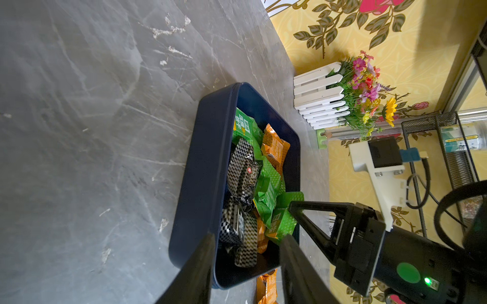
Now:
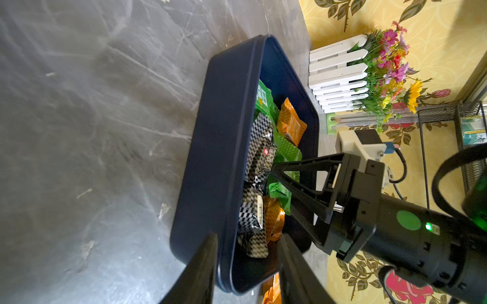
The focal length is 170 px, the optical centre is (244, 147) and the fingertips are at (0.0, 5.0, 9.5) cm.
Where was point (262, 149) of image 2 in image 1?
[246, 168]
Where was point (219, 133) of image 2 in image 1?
[206, 160]
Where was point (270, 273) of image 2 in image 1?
[257, 276]
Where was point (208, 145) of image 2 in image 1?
[198, 171]
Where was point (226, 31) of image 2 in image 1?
[212, 76]
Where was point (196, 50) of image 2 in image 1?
[188, 95]
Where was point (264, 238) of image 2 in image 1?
[251, 250]
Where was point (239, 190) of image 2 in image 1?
[220, 208]
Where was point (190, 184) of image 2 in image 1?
[184, 201]
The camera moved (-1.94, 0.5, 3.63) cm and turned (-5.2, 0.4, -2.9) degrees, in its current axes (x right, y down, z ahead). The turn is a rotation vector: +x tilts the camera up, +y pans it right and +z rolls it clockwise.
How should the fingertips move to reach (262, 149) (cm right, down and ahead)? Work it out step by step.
Match in image 1: (246, 168)
Lens distortion: small
Without the rotation = (246, 168) rotated by (5.2, -0.4, 2.9) degrees = (244, 153)
Disparity in x = 244 − 262 = -18 px
Pixels from centre = 244 − 244 = 0 px
Depth = (focal length × move right − pixels from centre × move ahead) ÷ disparity = (170 × (-1.94) − 0 × 3.63) ÷ (-18) = (-329.8 − 0) ÷ (-18) = -329.8 ÷ (-18) = 18.3 cm
Right of the camera = (x − centre x) × depth ÷ focal length = (262 − 244) × 18.3 ÷ 170 = 1.9 cm
Down from the camera = (y − centre y) × depth ÷ focal length = (149 − 147) × 18.3 ÷ 170 = 0.2 cm
Offset = (right, down, depth) − fingertips = (1.9, 0.2, 18.3) − (0.0, 5.0, 9.5) = (1.9, -4.8, 8.8) cm
Between the fingers? no
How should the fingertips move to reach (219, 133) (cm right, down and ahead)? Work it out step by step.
Match in image 1: (206, 160)
Lens distortion: small
Without the rotation = (206, 160) rotated by (5.2, -0.4, 2.9) degrees = (205, 143)
Disparity in x = 205 − 219 = -14 px
Pixels from centre = 205 − 244 = -39 px
Depth = (focal length × move right − pixels from centre × move ahead) ÷ disparity = (170 × (-1.94) − (-39) × 3.63) ÷ (-14) = (-329.8 − (-141.57)) ÷ (-14) = -188.23 ÷ (-14) = 13.4 cm
Right of the camera = (x − centre x) × depth ÷ focal length = (219 − 244) × 13.4 ÷ 170 = -2.0 cm
Down from the camera = (y − centre y) × depth ÷ focal length = (133 − 147) × 13.4 ÷ 170 = -1.1 cm
Offset = (right, down, depth) − fingertips = (-2.0, -1.1, 13.4) − (0.0, 5.0, 9.5) = (-2.0, -6.1, 3.9) cm
Between the fingers? no
